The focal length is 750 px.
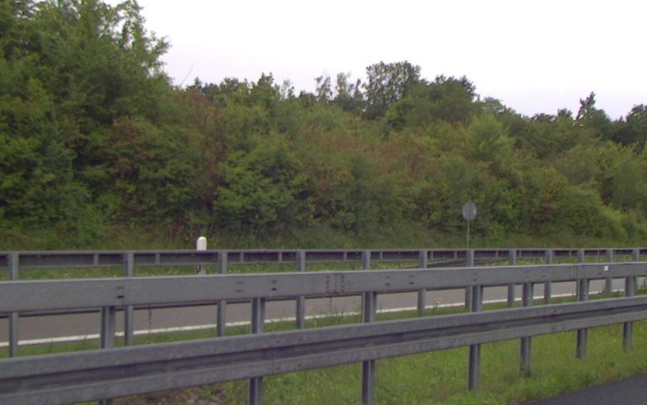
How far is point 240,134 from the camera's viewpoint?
1099 inches

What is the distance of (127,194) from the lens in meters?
24.5

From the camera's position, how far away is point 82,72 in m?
23.7

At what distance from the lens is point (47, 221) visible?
22.3 m

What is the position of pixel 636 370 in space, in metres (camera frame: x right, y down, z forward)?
(3.56, 1.85, 8.65)

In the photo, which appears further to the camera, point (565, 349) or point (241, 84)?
point (241, 84)

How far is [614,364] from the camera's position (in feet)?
29.2

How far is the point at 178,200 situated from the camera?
25.4 metres

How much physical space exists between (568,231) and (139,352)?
38588 millimetres

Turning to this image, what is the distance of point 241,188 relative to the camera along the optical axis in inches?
1035

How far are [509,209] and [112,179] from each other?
21217 millimetres

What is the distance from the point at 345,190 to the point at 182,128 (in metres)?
7.55

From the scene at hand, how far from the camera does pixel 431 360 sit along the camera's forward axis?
962 centimetres

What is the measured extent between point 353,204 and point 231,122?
627 centimetres

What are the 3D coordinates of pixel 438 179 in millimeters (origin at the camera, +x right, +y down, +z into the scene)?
(5449, -1005, 35875)

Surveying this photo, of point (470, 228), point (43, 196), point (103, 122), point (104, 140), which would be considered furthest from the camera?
point (470, 228)

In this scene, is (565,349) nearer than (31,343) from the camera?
No

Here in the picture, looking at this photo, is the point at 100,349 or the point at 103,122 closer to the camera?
the point at 100,349

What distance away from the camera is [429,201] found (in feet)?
116

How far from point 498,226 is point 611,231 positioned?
39.6ft

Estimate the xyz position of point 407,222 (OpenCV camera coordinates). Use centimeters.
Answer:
(374, 87, 3392)

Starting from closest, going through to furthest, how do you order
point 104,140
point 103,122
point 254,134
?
point 104,140, point 103,122, point 254,134

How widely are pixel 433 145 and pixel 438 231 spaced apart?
6.60m
